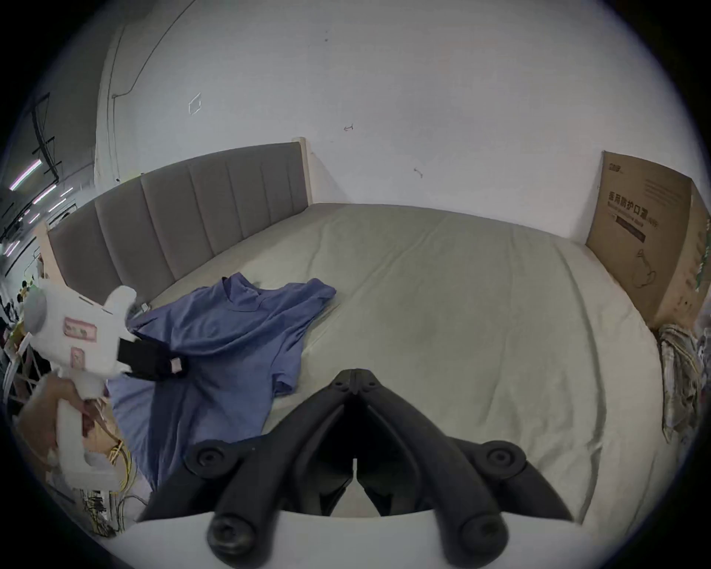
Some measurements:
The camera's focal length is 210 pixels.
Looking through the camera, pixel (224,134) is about 106.3 cm away.
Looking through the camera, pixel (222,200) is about 60.7 cm away.
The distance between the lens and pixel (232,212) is 65.8 cm.
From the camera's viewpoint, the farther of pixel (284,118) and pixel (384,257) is pixel (284,118).
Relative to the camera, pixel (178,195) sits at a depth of 45.1 cm.
